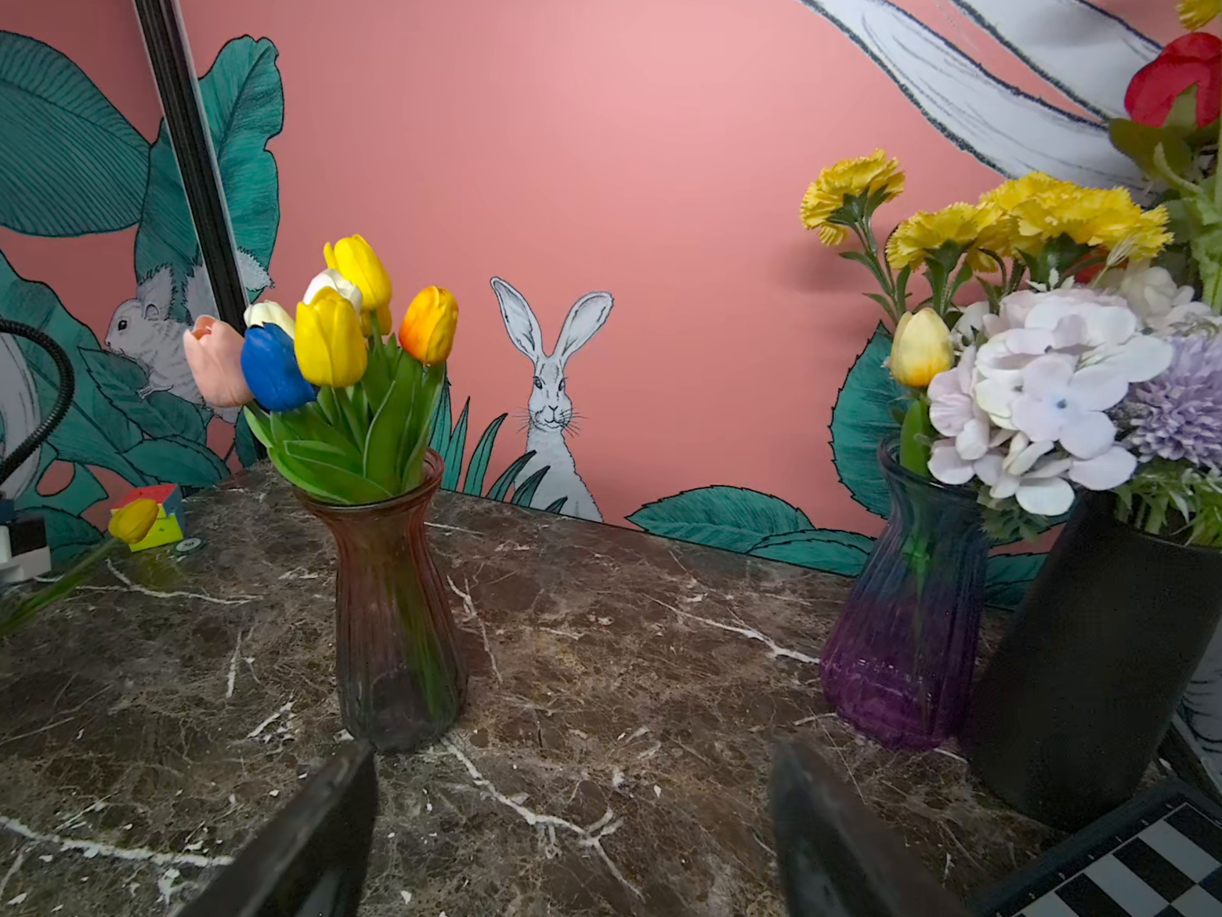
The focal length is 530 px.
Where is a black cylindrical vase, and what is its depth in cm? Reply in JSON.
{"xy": [1079, 688], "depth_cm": 33.8}
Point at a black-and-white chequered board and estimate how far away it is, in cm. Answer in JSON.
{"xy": [1162, 864], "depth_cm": 31.7}
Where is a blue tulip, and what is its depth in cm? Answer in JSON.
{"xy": [269, 364], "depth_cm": 26.8}
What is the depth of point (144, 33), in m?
0.687
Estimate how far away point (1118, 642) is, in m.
0.319
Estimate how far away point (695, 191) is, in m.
0.571
